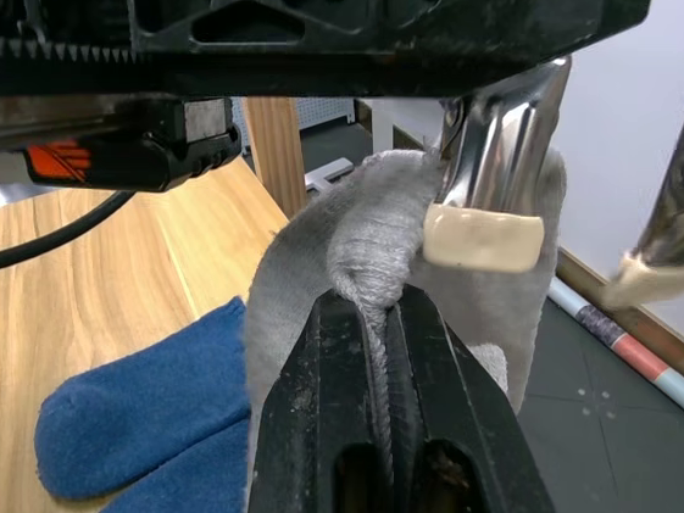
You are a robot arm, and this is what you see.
Prompt: How far does the surface at (133, 290) lie from the point of view of this shot in cm? No need to be exact.
Response: 35 cm.

Prompt: Depth estimate for the surface at (650, 369), please. (Unit: cm) No need to be exact.
Response: 99 cm.

Prompt: Depth of the surface at (181, 389) from the viewer in cm? No need to be exact.
Response: 28 cm.

Prompt: Find the distance between the surface at (424, 389) and the surface at (521, 73). (Unit: cm) No need to be exact.
Response: 5 cm.

Prompt: What depth does the camera see the surface at (424, 389) at in cm? No need to be exact.
Response: 6 cm.

Prompt: What's the distance between the surface at (650, 369) and the surface at (181, 389) in cm? No need to be exact.
Response: 103 cm.

Prompt: Quick check: how far is the surface at (381, 473) from the surface at (222, 150) in cm? No need to be exact.
Response: 8 cm.

Prompt: Estimate the distance between the camera and the surface at (381, 473). (Unit: cm) No need to be exact.
Response: 6 cm.

